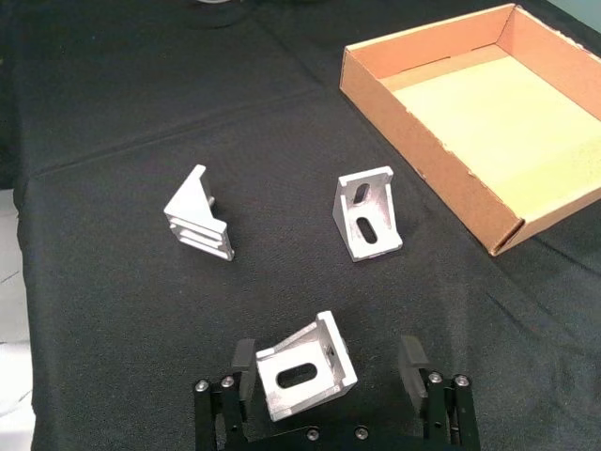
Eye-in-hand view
Q: Hey, how wide's the bracket?
a) 2.4 cm
b) 5.4 cm
c) 3.6 cm
A: c
Q: What is the depth value of the bracket?
a) 10.5 cm
b) 19.8 cm
A: b
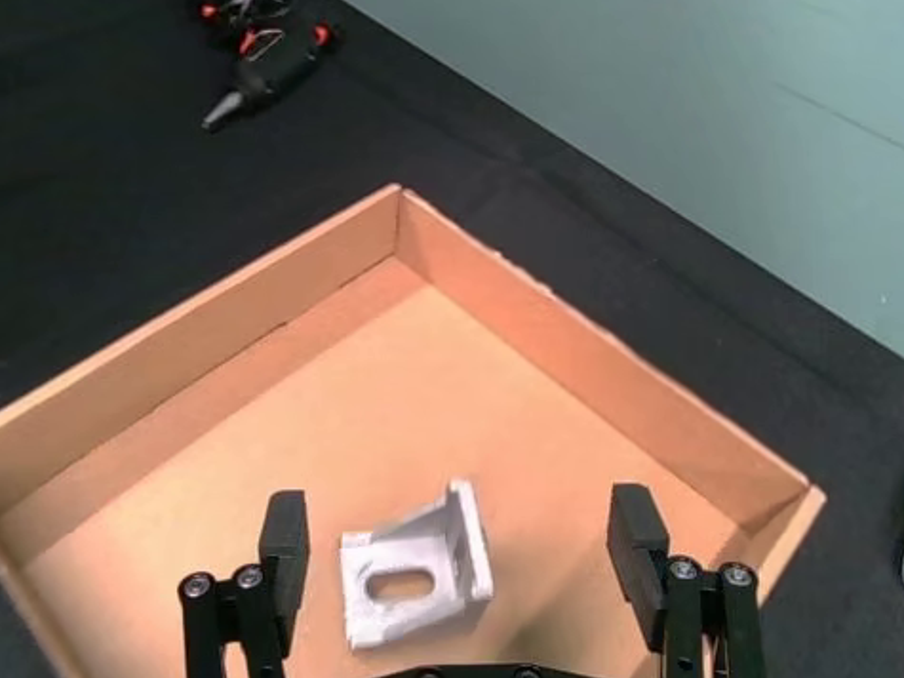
Q: Hey, how wide's the angle iron?
a) 6.2 cm
b) 11.3 cm
c) 20.8 cm
d) 3.3 cm
A: d
Q: What is the depth value of the angle iron?
a) 24.4 cm
b) 12.1 cm
A: a
